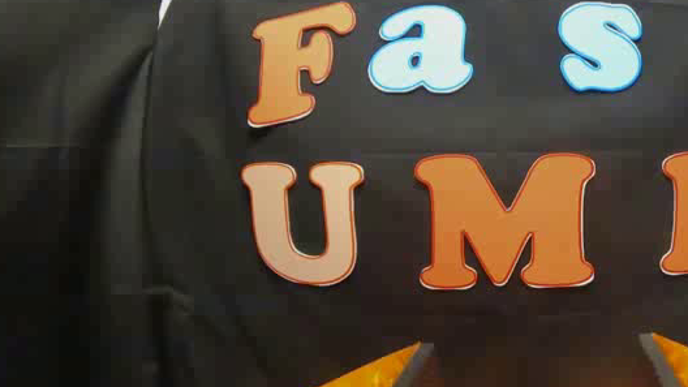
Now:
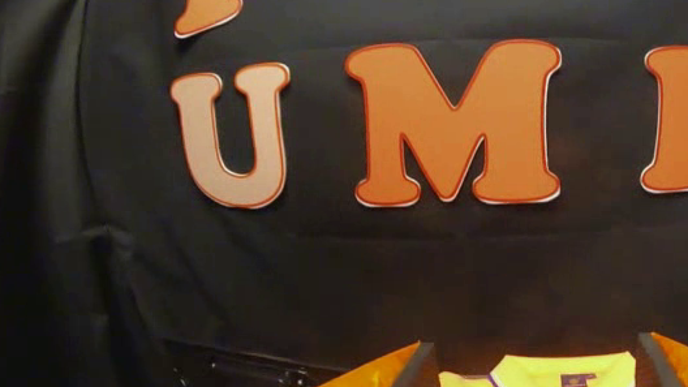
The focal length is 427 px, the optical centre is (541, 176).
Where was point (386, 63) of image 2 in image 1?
[450, 171]
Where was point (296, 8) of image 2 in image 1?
[363, 110]
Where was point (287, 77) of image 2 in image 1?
[361, 176]
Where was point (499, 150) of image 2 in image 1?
[544, 245]
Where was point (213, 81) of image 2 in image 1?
[286, 171]
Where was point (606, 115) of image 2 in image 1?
[631, 211]
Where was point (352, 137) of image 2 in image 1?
[416, 230]
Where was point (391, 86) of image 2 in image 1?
[454, 191]
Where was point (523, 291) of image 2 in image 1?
[561, 360]
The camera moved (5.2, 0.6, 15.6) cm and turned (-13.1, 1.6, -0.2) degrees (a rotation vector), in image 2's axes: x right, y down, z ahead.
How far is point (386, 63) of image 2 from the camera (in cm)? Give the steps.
Same point in image 1: (450, 171)
Lens distortion: too large to triangulate
Depth ~ 66.9 cm
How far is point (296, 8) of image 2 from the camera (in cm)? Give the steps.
Same point in image 1: (363, 110)
Lens distortion: too large to triangulate
Depth ~ 63.7 cm
